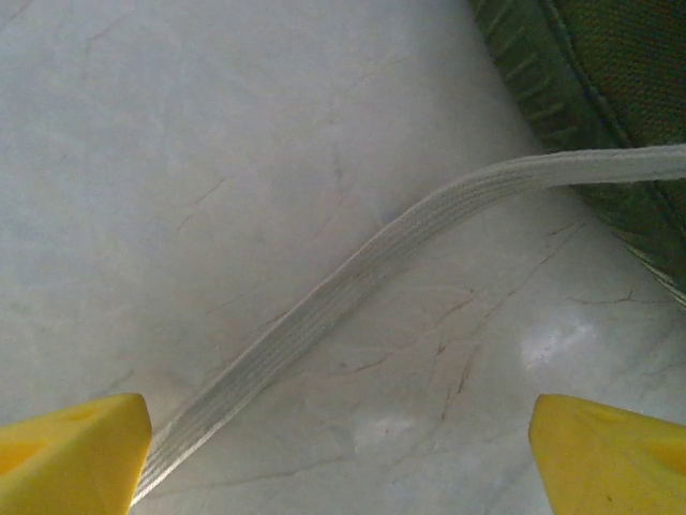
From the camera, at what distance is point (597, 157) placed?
0.073 meters

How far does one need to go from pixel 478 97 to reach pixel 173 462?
0.393 feet

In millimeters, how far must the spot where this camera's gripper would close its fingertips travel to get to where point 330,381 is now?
16

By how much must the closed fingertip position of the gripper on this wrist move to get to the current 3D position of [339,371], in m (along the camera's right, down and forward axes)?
(0.000, -0.006, 0.015)

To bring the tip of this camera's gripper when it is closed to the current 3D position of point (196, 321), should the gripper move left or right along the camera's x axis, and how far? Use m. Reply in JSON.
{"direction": "left", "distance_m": 0.036}

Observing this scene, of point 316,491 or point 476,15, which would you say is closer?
point 476,15

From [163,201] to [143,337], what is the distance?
3.4 cm

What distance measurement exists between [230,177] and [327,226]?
2.5 centimetres

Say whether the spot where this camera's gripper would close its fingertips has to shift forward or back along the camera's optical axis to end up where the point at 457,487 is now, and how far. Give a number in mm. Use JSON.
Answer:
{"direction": "forward", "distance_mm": 21}

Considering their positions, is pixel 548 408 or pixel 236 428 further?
pixel 236 428

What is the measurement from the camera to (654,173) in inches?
2.73

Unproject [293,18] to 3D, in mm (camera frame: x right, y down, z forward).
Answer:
(-10, -54, 94)

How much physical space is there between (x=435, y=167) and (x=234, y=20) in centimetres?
5.7

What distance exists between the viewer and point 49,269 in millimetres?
101

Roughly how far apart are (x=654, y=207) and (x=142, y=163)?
0.344 ft

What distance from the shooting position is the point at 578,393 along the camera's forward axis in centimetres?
11.0

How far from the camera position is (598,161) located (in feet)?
0.241

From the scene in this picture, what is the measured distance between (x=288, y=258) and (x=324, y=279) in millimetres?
10

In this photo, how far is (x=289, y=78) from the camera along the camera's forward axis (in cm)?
9.6

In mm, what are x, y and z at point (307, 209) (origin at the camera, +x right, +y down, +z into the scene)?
(-7, -12, 101)

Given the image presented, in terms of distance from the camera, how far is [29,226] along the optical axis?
3.91 inches

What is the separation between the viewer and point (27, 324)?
103 millimetres

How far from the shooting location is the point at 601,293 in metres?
0.106

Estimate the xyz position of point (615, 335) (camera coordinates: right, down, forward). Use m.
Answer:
(0.072, 0.020, 0.108)
